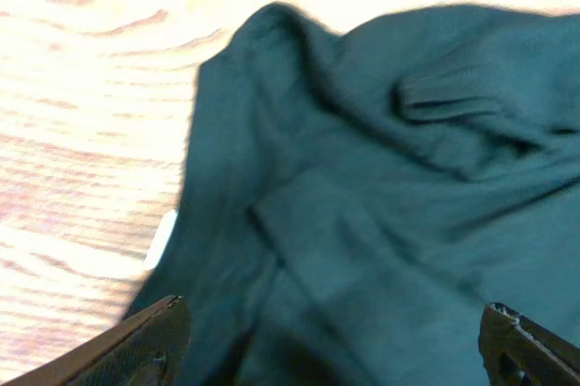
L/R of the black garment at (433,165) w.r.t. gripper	Right.
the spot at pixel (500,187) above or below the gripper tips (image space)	Above.
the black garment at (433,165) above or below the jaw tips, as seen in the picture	Above.
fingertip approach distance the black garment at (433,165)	4.3 in.
